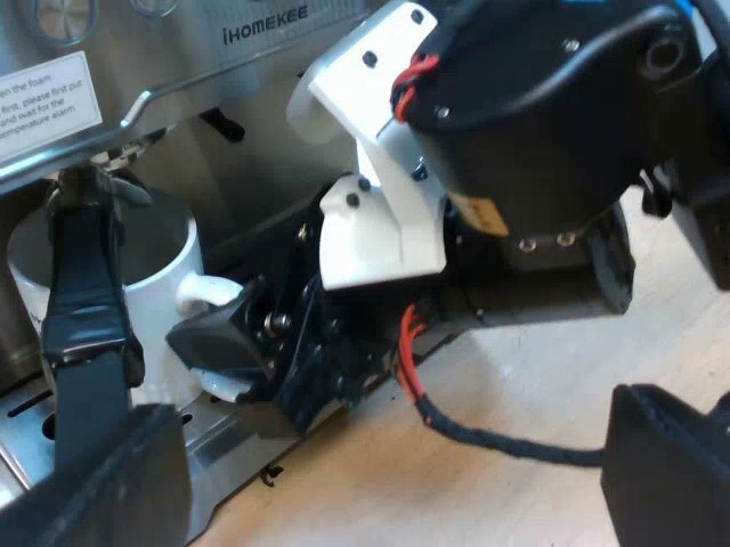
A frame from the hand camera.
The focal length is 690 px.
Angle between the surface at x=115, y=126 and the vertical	0°
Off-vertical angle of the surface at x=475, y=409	90°
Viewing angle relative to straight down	47°
